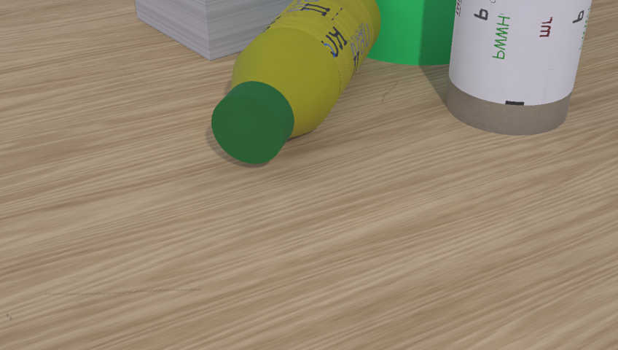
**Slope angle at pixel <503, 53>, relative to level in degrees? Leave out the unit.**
90

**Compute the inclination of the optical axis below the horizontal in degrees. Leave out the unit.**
33

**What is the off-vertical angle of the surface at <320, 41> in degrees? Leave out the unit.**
54

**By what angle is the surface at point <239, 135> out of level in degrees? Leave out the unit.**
90

